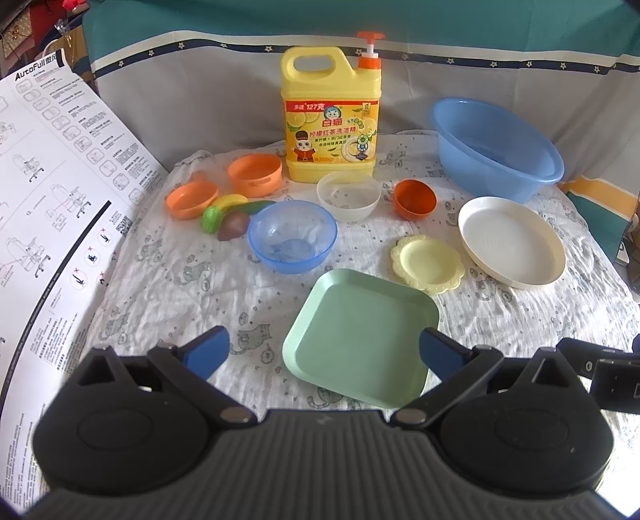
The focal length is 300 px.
Is the spot at (388,65) at a shallower depth than the spot at (156,399)? Answer yes or no.

No.

Is the spot at (329,29) at a shallower depth than the spot at (411,97)? Answer yes or no.

Yes.

Is the spot at (340,257) at a shallower depth than the spot at (315,175)? Answer yes or no.

Yes.

